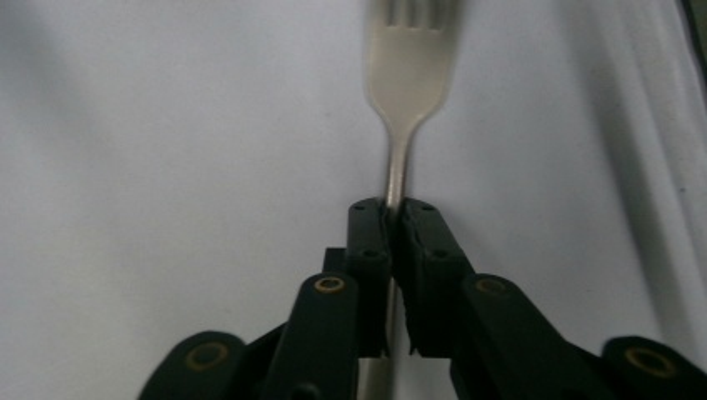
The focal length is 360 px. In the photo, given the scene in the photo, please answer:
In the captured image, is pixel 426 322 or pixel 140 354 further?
pixel 140 354

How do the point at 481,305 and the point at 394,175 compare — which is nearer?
the point at 481,305

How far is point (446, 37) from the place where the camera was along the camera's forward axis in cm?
8.4

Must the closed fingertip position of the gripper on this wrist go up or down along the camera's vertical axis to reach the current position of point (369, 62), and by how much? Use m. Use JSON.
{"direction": "up", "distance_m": 0.041}

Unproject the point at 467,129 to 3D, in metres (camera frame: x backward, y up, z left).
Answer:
(-0.102, 0.020, -0.032)

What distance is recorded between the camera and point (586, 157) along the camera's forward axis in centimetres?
10.2

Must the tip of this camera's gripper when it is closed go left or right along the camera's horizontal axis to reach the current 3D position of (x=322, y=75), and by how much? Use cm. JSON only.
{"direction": "left", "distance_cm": 1.7}

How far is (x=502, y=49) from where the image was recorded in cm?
9.8

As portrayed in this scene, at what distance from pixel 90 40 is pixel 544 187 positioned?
0.135 meters

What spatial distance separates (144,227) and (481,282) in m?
0.096

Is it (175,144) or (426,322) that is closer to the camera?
(426,322)

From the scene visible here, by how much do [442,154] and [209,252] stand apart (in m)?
0.075

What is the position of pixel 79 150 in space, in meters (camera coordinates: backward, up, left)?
(-0.106, 0.015, 0.081)

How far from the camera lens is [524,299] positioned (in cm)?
6.3

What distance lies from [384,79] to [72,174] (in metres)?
0.096

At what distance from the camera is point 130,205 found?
0.108 m

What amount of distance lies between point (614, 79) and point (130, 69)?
135mm

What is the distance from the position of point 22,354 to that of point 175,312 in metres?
0.053

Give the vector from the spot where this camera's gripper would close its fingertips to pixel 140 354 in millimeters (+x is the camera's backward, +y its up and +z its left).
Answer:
(-2, -43, 77)

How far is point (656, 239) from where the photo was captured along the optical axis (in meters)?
0.104

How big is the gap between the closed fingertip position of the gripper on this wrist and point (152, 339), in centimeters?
8.1

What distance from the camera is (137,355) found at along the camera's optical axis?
115 millimetres

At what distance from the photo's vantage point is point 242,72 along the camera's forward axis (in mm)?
101

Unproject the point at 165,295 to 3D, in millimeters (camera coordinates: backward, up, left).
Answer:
(-112, -30, 58)

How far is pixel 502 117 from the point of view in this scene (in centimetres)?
10.1
